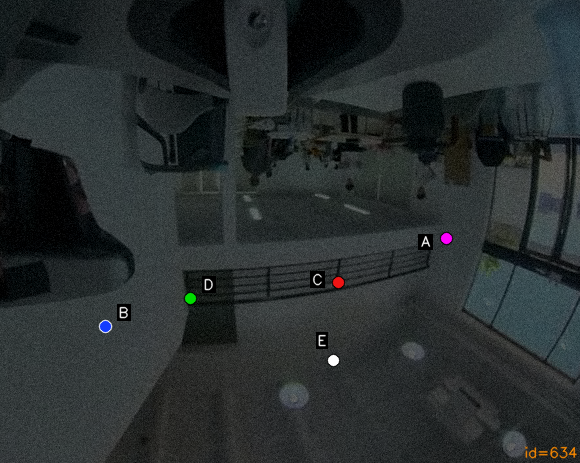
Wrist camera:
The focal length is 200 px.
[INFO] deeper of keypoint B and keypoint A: keypoint A
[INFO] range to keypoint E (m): 5.22
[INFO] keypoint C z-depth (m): 4.47
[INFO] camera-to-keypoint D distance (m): 3.70
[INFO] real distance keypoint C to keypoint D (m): 3.12
